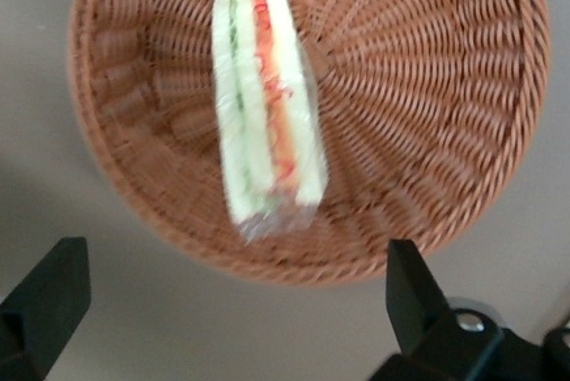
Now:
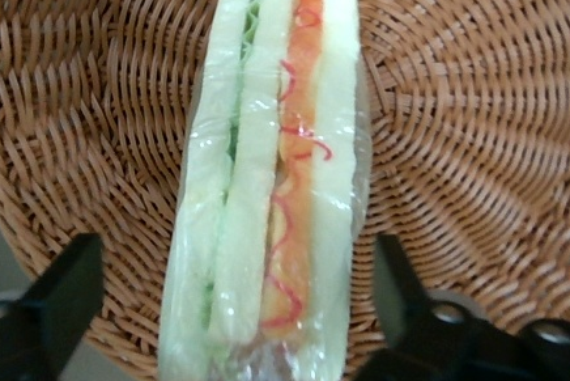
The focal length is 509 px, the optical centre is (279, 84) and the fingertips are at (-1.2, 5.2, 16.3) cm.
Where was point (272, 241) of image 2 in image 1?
[272, 143]
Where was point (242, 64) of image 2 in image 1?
[234, 61]
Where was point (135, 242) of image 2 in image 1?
[201, 195]
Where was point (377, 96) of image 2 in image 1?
[322, 59]
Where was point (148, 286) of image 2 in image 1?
[217, 218]
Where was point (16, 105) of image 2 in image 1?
[111, 124]
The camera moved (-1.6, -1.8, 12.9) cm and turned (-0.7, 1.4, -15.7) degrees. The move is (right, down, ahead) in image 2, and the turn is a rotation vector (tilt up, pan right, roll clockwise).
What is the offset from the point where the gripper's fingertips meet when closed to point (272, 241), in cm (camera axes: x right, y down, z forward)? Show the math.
Match in image 1: (272, 143)
Lens distortion: small
Corrected for the turn = (272, 143) rotated by (0.7, -1.4, 15.7) degrees = (245, 131)
Disparity in y = 131 − 241 = -110 px
Pixels from centre = 131 − 84 = 47 px
Depth = (focal length × move down − pixels from centre × move ahead) ÷ disparity = (509 × (-1.8) − 47 × 12.9) ÷ (-110) = (-916.2 − 606.3) ÷ (-110) = -1522.5 ÷ (-110) = 13.8 cm
Right of the camera = (x − centre x) × depth ÷ focal length = (272 − 279) × 13.8 ÷ 509 = -0.2 cm
Down from the camera = (y − centre y) × depth ÷ focal length = (241 − 84) × 13.8 ÷ 509 = 4.3 cm
From the fingertips = (right, down, depth) − fingertips = (-0.2, 4.3, 13.8) − (-1.2, 5.2, 16.3) = (1.0, -0.9, -2.5) cm
Between the fingers? maybe
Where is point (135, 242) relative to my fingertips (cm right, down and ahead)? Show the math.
Match in image 1: (201, 195)
Lens distortion: small
Corrected for the turn = (201, 195) rotated by (0.7, -1.4, 15.7) degrees = (162, 162)
Disparity in y = 162 − 242 = -80 px
Pixels from centre = 162 − 84 = 78 px
Depth = (focal length × move down − pixels from centre × move ahead) ÷ disparity = (509 × (-1.8) − 78 × 12.9) ÷ (-80) = (-916.2 − 1006.2) ÷ (-80) = -1922.4 ÷ (-80) = 24.0 cm
Right of the camera = (x − centre x) × depth ÷ focal length = (135 − 279) × 24.0 ÷ 509 = -6.8 cm
Down from the camera = (y − centre y) × depth ÷ focal length = (242 − 84) × 24.0 ÷ 509 = 7.4 cm
From the fingertips = (right, down, depth) − fingertips = (-6.8, 7.4, 24.0) − (-1.2, 5.2, 16.3) = (-5.6, 2.2, 7.7) cm
Between the fingers? no
